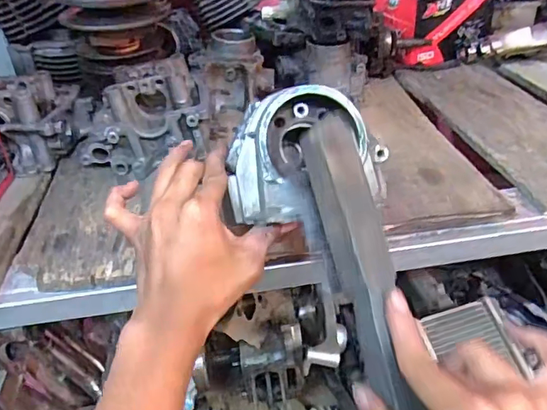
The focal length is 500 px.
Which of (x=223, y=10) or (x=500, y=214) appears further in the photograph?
(x=223, y=10)

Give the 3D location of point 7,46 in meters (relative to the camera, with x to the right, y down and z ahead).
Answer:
(-0.412, -0.245, 0.769)

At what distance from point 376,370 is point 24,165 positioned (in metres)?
0.488

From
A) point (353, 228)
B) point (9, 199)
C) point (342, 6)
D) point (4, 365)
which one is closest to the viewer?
point (353, 228)

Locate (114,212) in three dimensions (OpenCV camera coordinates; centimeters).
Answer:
(-11.9, 0.6, 37.1)

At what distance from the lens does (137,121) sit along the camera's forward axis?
23.49 inches

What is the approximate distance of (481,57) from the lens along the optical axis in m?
0.831

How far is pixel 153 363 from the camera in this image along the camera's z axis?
31.6 cm

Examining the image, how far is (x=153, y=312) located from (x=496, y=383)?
0.718 feet

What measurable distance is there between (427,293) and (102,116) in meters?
0.658

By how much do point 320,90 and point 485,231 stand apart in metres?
0.236

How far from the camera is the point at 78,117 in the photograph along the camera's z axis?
0.627 meters

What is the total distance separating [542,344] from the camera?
0.299m

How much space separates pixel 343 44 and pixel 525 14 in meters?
0.434

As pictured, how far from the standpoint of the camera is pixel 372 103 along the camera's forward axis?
74.7 centimetres

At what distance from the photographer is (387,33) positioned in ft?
2.601

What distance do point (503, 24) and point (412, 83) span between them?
0.247m

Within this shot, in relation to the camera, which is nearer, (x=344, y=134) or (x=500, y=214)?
(x=344, y=134)

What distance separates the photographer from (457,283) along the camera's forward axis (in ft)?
3.558

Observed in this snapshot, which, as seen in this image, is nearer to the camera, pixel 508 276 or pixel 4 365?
pixel 4 365

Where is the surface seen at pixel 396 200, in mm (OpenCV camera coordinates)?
(129, -5, 522)

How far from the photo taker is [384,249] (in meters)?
0.319

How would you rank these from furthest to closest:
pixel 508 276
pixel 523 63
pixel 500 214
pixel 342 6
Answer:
1. pixel 508 276
2. pixel 523 63
3. pixel 342 6
4. pixel 500 214
